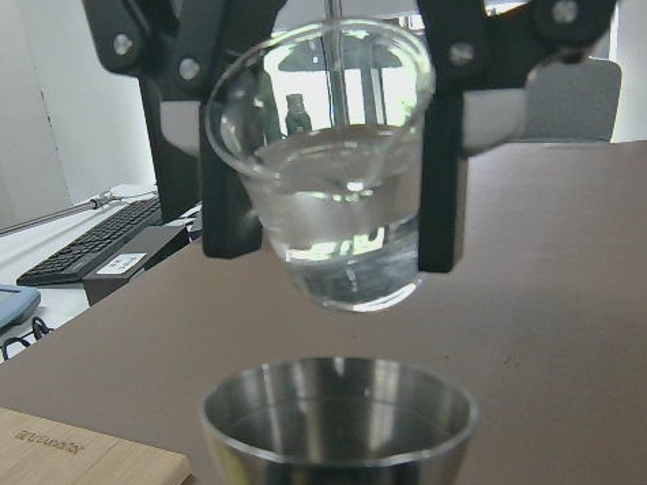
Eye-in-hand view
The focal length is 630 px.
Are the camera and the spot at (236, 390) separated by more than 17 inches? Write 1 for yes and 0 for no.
0

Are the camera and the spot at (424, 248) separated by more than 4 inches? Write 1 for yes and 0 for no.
1

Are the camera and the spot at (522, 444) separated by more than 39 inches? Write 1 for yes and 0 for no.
0

